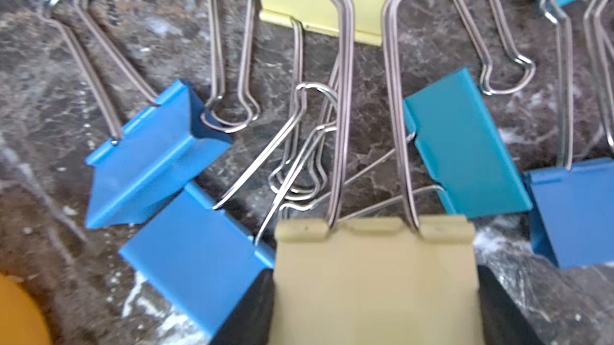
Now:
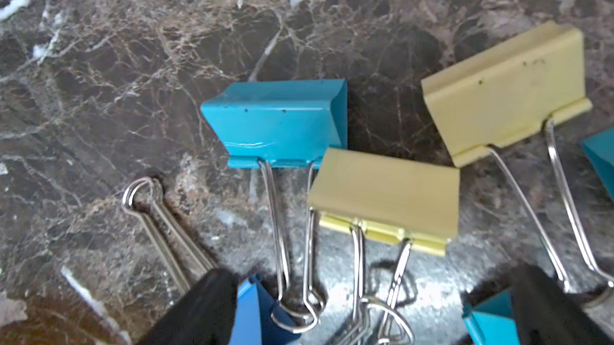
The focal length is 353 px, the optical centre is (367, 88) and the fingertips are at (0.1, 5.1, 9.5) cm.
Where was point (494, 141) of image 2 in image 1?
out of view
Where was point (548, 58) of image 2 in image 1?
out of view
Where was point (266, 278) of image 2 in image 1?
[199, 88]
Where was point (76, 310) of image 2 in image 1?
out of view
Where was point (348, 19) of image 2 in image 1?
out of view
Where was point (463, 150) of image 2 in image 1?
out of view
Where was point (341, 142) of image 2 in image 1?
out of view
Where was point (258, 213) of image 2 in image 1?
[195, 21]
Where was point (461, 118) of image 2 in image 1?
out of view
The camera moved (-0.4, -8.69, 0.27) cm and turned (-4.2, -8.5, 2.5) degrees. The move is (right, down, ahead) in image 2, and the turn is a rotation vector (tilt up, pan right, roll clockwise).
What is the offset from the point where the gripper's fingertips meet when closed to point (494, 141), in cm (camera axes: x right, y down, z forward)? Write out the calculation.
Same point in image 1: out of view, so can't triangulate
Estimated depth ≈ 12.8 cm
Right of the camera = (x − centre x) × depth ÷ focal length = (494 − 367) × 12.8 ÷ 353 = 4.6 cm
Down from the camera = (y − centre y) × depth ÷ focal length = (141 − 88) × 12.8 ÷ 353 = 1.9 cm
From the fingertips = (right, down, depth) − fingertips = (4.6, 1.9, 12.8) − (0.1, 5.1, 9.5) = (4.5, -3.2, 3.3) cm
Between the fingers? no
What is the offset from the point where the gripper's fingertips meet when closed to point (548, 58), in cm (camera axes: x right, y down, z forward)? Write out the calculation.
Same point in image 1: out of view, so can't triangulate
Estimated depth ≈ 10.9 cm
Right of the camera = (x − centre x) × depth ÷ focal length = (548 − 367) × 10.9 ÷ 353 = 5.6 cm
Down from the camera = (y − centre y) × depth ÷ focal length = (58 − 88) × 10.9 ÷ 353 = -0.9 cm
From the fingertips = (right, down, depth) − fingertips = (5.6, -0.9, 10.9) − (0.1, 5.1, 9.5) = (5.5, -6.0, 1.4) cm
Between the fingers? no
